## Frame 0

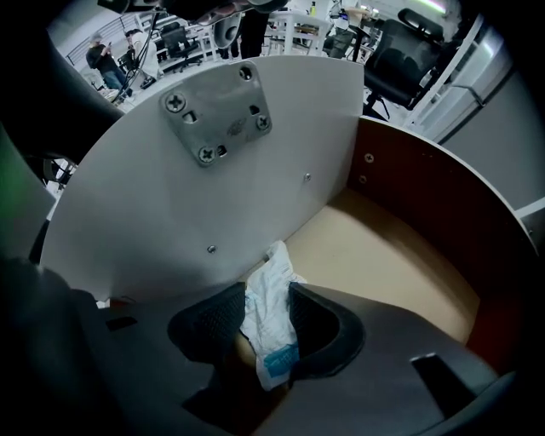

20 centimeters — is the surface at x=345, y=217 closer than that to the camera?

yes

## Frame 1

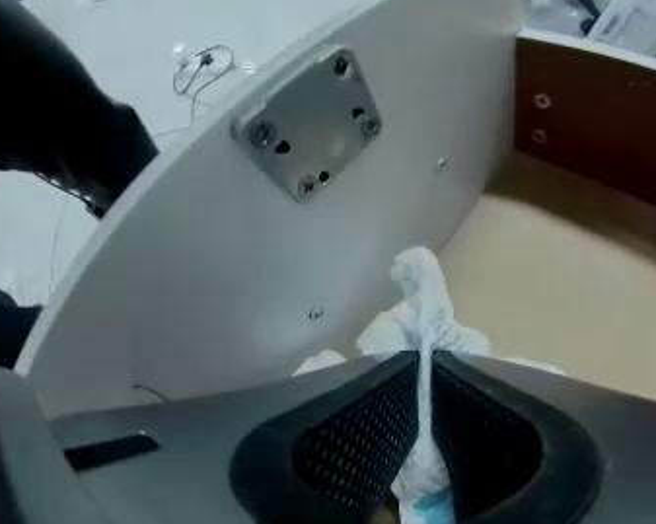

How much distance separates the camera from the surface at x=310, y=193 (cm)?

9.6 centimeters

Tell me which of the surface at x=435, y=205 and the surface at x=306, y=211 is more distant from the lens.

the surface at x=435, y=205

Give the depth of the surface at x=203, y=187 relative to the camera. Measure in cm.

8.1 centimeters

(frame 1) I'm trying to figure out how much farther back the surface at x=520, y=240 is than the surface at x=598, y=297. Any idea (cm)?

3.7 centimeters

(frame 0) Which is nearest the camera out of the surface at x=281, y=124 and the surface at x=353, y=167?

the surface at x=281, y=124

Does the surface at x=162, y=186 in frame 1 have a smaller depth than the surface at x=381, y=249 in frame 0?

yes

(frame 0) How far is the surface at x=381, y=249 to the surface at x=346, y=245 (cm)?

4.0 centimeters

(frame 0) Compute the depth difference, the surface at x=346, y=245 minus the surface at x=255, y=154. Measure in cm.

6.0 centimeters

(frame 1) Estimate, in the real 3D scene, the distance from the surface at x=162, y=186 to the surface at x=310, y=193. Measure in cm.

4.3 centimeters

